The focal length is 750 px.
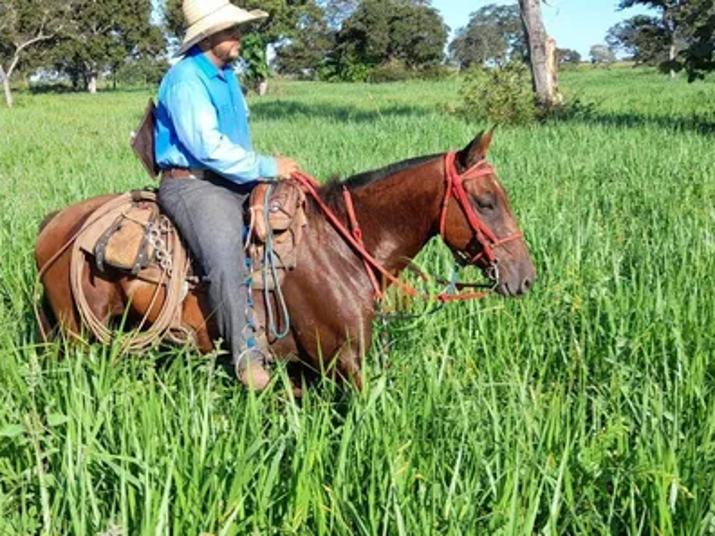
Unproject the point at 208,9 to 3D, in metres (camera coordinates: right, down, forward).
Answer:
(-0.63, -1.09, 3.17)

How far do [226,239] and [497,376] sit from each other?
1289 mm

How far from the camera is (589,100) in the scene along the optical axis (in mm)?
22530

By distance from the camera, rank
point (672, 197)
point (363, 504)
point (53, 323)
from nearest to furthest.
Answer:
1. point (363, 504)
2. point (53, 323)
3. point (672, 197)

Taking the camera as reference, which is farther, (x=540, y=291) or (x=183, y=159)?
(x=540, y=291)

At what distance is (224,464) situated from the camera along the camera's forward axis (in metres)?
2.17

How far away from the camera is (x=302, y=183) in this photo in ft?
10.6

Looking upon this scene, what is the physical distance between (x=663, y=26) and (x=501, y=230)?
66.4 m

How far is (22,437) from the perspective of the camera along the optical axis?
240cm

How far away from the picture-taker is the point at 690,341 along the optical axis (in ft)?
10.9

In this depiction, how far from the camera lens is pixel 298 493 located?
6.79 feet

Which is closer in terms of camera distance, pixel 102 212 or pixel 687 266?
pixel 102 212

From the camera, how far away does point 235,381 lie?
3349 mm

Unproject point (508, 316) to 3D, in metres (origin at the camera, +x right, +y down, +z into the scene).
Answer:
(0.75, 0.24, 3.71)

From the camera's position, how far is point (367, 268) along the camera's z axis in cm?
314

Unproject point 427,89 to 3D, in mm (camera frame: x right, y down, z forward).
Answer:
(3413, -8777, 36773)

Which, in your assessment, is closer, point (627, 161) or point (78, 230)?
point (78, 230)

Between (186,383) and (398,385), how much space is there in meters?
0.85

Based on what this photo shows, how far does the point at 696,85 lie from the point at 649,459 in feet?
108

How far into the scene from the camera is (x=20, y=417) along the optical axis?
2583mm

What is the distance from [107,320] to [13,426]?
117cm

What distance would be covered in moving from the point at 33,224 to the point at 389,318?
3613 millimetres

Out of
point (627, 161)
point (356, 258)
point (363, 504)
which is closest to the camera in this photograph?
point (363, 504)
